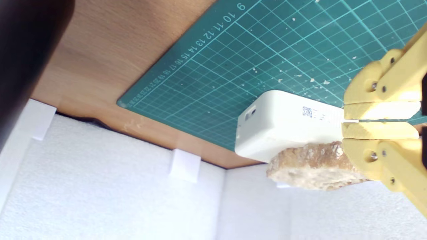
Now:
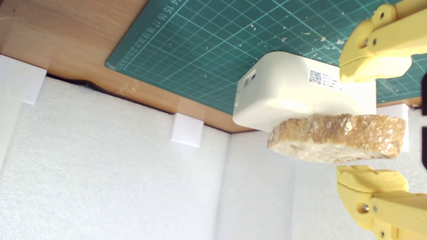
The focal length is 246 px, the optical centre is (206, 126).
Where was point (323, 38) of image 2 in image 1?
[312, 79]
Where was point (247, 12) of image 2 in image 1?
[250, 59]
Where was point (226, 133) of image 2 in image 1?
[222, 169]
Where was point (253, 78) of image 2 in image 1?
[253, 113]
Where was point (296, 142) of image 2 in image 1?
[294, 168]
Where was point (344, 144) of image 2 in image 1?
[337, 167]
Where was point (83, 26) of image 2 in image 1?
[105, 68]
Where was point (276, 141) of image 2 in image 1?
[275, 169]
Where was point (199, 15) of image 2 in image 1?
[211, 60]
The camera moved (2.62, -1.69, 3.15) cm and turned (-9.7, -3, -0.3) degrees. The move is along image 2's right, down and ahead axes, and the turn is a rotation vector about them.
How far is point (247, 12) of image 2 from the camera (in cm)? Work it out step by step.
Same point in image 1: (250, 59)
Lens distortion: small
Corrected for the turn = (250, 59) rotated by (9.7, 3, 0.3) degrees = (267, 11)
Disparity in x = 267 - 247 = 20 px
Pixels from centre = 267 - 206 = 61 px
Depth = (focal length * move right - pixels from centre * move ahead) / disparity = (246 * 2.62 - 61 * 3.15) / 20 = (644.52 - 192.15) / 20 = 452.37 / 20 = 22.6 cm
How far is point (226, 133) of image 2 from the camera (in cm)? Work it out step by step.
Same point in image 1: (222, 169)
Lens distortion: small
Corrected for the turn = (222, 169) rotated by (9.7, 3, 0.3) degrees = (235, 127)
Disparity in x = 235 - 226 = 9 px, too small to triangulate
Estimated depth ~ 67.1 cm
